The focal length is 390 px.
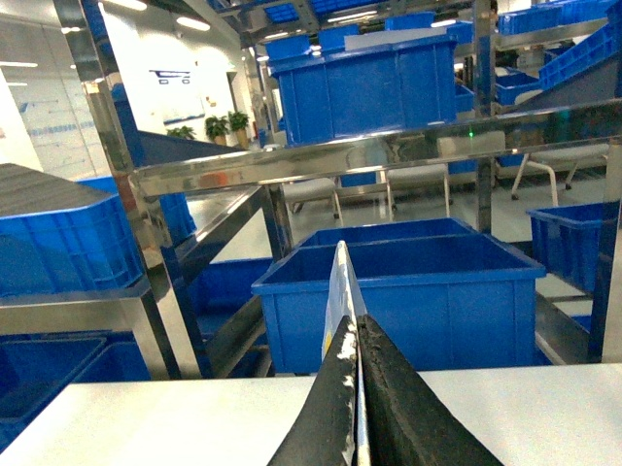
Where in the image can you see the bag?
[337,282]

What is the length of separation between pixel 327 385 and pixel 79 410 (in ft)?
2.338

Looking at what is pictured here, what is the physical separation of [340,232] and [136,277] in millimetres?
693

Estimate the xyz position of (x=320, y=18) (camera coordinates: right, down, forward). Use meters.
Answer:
(0.004, -0.606, 1.060)

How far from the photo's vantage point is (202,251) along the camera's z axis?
851 mm

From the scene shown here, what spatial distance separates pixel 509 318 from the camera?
24.27 inches

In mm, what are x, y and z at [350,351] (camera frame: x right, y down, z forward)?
(7, 23, 82)

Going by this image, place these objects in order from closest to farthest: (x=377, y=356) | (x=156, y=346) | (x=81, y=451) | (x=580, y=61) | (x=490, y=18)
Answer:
(x=377, y=356), (x=81, y=451), (x=156, y=346), (x=580, y=61), (x=490, y=18)

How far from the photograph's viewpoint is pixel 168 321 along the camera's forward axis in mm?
636

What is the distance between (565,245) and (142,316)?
0.998 m

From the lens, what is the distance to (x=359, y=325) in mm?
96

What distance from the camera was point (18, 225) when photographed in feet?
2.281

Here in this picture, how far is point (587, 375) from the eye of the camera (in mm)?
521

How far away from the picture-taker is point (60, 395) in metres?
0.667

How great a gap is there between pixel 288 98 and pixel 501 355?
23.94 inches

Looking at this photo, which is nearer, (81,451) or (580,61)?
(81,451)

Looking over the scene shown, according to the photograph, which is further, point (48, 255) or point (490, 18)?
point (490, 18)

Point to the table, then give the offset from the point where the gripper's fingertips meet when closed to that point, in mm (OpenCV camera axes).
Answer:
(146, 417), offset (-266, 243, 482)

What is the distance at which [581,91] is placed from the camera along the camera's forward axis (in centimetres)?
56.6
